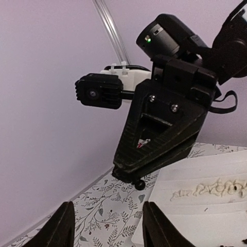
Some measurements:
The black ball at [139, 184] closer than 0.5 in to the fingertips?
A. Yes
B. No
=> B
